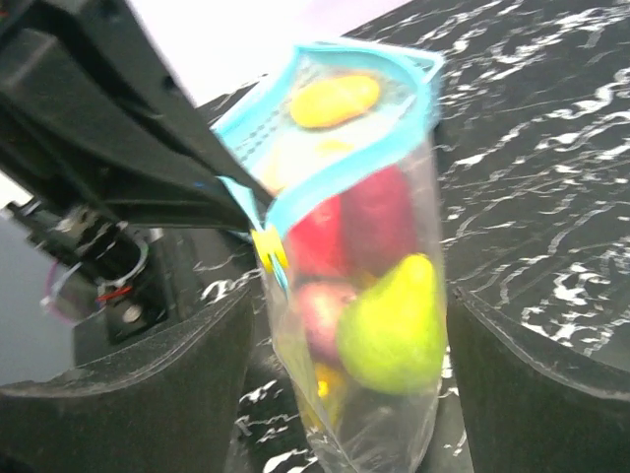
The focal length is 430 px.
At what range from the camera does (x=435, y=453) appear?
32.3 cm

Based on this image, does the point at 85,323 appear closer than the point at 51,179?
No

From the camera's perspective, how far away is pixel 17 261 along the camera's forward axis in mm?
634

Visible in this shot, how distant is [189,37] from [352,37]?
10.42 inches

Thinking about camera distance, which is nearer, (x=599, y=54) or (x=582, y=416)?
(x=582, y=416)

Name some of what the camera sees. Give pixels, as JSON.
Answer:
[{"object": "bag", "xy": [370, 296]}, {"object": "pear", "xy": [392, 330]}]

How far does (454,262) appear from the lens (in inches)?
16.32

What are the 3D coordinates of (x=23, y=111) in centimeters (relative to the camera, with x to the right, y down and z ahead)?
(-8.7, -3.7, 13.6)

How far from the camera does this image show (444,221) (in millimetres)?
448

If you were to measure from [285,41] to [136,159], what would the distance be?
0.65 meters

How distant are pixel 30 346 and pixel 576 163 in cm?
65.8

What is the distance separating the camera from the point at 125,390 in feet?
0.22

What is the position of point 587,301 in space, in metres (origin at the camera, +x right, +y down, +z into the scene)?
(0.238, 0.056, 0.350)

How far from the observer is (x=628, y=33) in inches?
20.64

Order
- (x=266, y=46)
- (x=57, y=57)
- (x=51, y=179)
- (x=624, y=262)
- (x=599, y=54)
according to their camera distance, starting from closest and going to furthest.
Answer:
(x=57, y=57)
(x=51, y=179)
(x=624, y=262)
(x=599, y=54)
(x=266, y=46)

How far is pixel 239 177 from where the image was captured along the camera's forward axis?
0.19 metres

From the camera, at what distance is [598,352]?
0.32 meters

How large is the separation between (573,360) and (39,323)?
1.999 feet
